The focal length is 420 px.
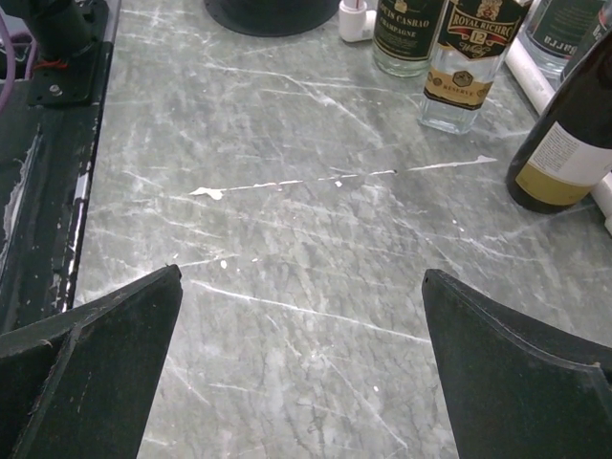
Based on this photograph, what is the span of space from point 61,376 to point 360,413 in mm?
281

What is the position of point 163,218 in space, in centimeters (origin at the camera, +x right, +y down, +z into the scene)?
(-14.1, -1.1, 41.4)

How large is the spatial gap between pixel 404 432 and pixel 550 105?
0.294 m

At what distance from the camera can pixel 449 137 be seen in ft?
1.517

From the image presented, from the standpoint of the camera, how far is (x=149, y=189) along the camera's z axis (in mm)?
431

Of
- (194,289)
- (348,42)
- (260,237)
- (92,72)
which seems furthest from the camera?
(348,42)

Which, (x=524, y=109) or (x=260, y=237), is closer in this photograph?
(x=260, y=237)

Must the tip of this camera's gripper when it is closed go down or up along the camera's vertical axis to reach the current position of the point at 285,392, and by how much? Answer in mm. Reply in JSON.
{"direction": "down", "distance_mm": 112}

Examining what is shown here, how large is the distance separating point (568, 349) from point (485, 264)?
332 millimetres

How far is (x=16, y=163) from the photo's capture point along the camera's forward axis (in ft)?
1.453

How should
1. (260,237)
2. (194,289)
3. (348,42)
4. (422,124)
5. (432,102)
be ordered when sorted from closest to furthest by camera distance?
(194,289) → (260,237) → (432,102) → (422,124) → (348,42)

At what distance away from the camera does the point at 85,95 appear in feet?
1.593

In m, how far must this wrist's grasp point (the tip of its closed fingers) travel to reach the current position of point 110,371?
0.068

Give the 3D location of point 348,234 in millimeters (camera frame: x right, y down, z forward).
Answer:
(41, 5, 402)

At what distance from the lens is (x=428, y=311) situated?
141 mm

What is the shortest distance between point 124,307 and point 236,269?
0.278m

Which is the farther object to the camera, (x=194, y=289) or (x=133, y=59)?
(x=133, y=59)

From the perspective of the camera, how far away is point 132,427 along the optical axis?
0.114 meters

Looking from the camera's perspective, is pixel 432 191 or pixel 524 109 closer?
pixel 432 191

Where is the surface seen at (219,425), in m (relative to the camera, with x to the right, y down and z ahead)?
(-0.066, 0.150, 0.320)

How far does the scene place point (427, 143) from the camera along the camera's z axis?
18.04 inches

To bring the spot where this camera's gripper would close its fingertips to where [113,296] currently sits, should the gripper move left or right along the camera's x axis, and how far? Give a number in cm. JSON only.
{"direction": "left", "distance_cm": 5.0}

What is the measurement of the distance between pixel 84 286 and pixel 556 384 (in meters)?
0.396

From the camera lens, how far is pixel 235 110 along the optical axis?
0.485 m

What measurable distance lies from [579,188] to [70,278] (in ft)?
1.543

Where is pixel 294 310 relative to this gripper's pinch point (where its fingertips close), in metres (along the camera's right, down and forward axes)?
(-0.008, 0.053, 0.215)

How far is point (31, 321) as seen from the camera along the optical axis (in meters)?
0.363
